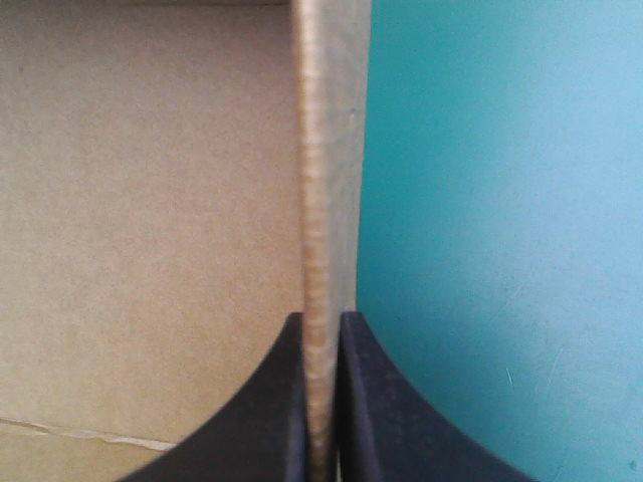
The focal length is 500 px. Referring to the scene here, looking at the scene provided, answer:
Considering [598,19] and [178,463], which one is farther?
[598,19]

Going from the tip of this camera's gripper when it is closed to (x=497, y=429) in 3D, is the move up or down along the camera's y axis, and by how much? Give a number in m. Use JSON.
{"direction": "down", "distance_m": 0.100}

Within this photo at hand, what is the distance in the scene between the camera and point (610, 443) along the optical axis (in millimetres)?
286

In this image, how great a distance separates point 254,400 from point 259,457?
0.017m

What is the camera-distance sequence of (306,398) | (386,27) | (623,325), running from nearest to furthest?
(306,398)
(623,325)
(386,27)

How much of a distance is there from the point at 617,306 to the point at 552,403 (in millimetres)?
73

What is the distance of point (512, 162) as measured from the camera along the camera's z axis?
0.378 metres

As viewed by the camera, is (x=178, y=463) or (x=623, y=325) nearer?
(x=178, y=463)

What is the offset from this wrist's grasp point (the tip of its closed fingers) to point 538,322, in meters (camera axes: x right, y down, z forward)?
(0.141, 0.037, 0.204)

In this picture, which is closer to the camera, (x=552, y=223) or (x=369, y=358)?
(x=369, y=358)

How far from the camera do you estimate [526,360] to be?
1.052ft

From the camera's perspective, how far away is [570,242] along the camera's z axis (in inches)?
13.33

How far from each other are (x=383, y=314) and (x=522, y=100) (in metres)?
0.202

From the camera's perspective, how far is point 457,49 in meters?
0.445

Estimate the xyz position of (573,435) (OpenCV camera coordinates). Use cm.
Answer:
(14.9, 12.8, 29.5)

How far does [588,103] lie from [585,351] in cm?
18.3

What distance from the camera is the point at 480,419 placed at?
12.53 inches

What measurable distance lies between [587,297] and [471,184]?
11.4 centimetres

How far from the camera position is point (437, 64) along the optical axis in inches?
17.57

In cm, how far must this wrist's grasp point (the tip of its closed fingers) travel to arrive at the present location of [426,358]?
24.4

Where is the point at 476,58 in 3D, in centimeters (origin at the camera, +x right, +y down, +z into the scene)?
(13.5, -13.8, 43.2)

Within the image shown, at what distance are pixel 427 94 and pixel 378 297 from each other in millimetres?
186

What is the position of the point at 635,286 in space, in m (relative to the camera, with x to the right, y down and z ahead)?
(0.196, 0.043, 0.312)

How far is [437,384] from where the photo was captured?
1.104 feet

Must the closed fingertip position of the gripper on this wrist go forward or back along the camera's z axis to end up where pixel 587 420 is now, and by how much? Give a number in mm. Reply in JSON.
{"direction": "forward", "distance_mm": 173}

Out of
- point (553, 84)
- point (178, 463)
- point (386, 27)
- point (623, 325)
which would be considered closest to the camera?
point (178, 463)

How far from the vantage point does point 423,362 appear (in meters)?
0.346
